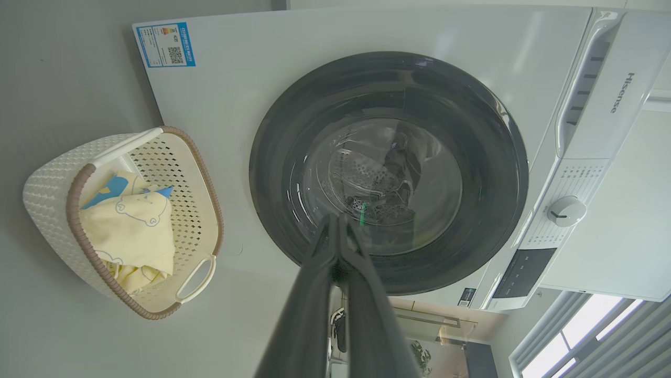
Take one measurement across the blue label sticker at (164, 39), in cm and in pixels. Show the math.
Actual span ~ 6.5 cm
Opposite edges: (163, 24), (167, 66)
Apparent span = sqrt((167 - 163)**2 + (66 - 24)**2) = 42 px
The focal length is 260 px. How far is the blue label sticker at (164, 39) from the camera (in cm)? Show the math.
Distance = focal length * actual span / apparent span = 260 * 6.5 / 42 = 40.2 cm
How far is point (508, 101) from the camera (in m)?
0.36
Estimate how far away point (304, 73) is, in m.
0.40
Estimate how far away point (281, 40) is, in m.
0.38
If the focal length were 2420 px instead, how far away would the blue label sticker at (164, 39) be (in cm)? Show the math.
Distance = focal length * actual span / apparent span = 2420 * 6.5 / 42 = 374.5 cm
